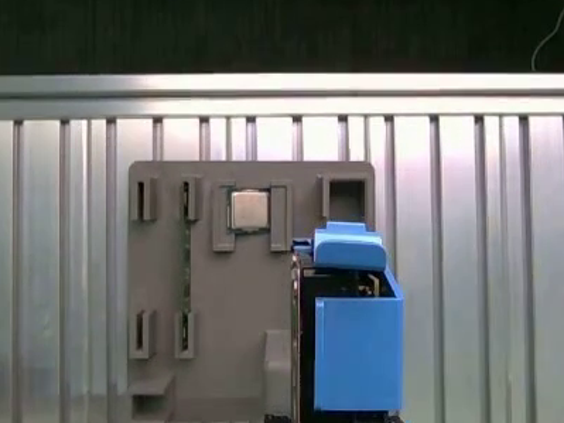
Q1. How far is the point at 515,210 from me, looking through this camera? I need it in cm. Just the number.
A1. 47.8

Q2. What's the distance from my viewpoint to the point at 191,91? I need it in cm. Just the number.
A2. 48.2

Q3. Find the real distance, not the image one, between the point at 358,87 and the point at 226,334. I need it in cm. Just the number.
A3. 23.7

